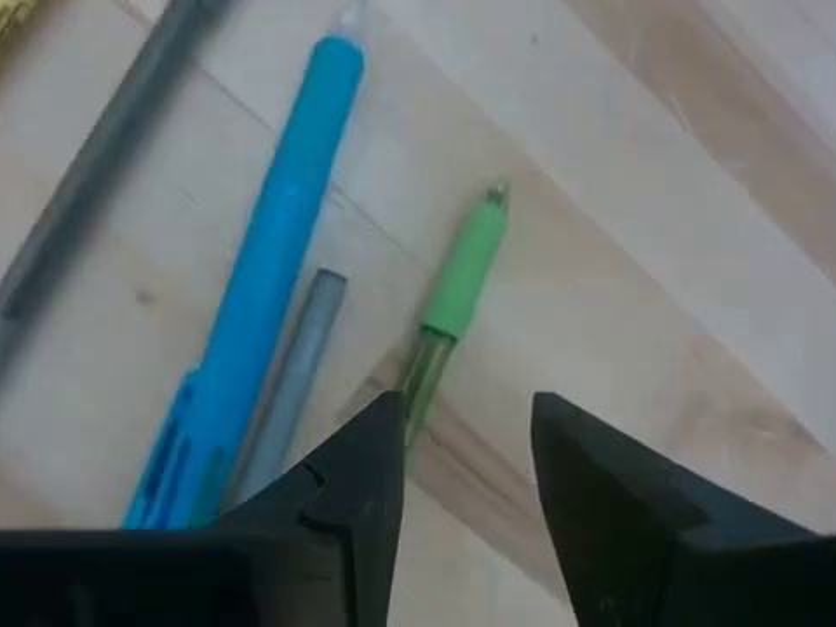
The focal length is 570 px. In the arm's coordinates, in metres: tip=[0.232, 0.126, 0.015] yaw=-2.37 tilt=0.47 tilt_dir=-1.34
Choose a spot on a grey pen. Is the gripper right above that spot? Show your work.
Grey pen: at (67, 244)
Where the gripper would land: (427, 396)
Offset right in the picture ≈ -0.082 m
Offset up in the picture ≈ 0.035 m
Picture right, in the arm's axes = (cos(yaw), sin(yaw)) = (cos(-2.37), sin(-2.37)) = (-0.717, -0.697)
Picture up, in the arm's axes = (-sin(yaw), cos(yaw)) = (0.697, -0.717)
Move = offset right × picture right + offset up × picture up = -0.082 × (-0.717, -0.697) + 0.035 × (0.697, -0.717) = (0.083, 0.032) m
Goal = tip + move = (0.232, 0.126) + (0.083, 0.032) = (0.315, 0.158) m
Distance to move = √(0.083² + 0.032²) = 0.089 m
Lined up (within 0.02 m)? 0.089 ≥ 0.02, so no
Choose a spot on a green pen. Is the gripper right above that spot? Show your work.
Green pen: at (458, 286)
Where the gripper would land: (427, 396)
Offset right in the picture ≈ 0.007 m
Offset up in the picture ≈ 0.028 m
Picture right, in the arm's axes = (cos(yaw), sin(yaw)) = (cos(-2.37), sin(-2.37)) = (-0.717, -0.697)
Picture up, in the arm's axes = (-sin(yaw), cos(yaw)) = (0.697, -0.717)
Move = offset right × picture right + offset up × picture up = 0.007 × (-0.717, -0.697) + 0.028 × (0.697, -0.717) = (0.014, -0.025) m
Goal = tip + move = (0.232, 0.126) + (0.014, -0.025) = (0.246, 0.101) m
Distance to move = √(0.014² + (-0.025)²) = 0.029 m
Lined up (within 0.02 m)? 0.029 ≥ 0.02, so no
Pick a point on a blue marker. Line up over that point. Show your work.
Blue marker: at (265, 262)
Where the gripper would land: (427, 396)
Offset right in the picture ≈ -0.039 m
Offset up in the picture ≈ 0.031 m
Picture right, in the arm's axes = (cos(yaw), sin(yaw)) = (cos(-2.37), sin(-2.37)) = (-0.717, -0.697)
Picture up, in the arm's axes = (-sin(yaw), cos(yaw)) = (0.697, -0.717)
Move = offset right × picture right + offset up × picture up = -0.039 × (-0.717, -0.697) + 0.031 × (0.697, -0.717) = (0.050, 0.005) m
Goal = tip + move = (0.232, 0.126) + (0.050, 0.005) = (0.282, 0.131) m
Distance to move = √(0.050² + 0.005²) = 0.050 m
Lined up to begin with (within 0.02 m)? 0.050 ≥ 0.02, so no
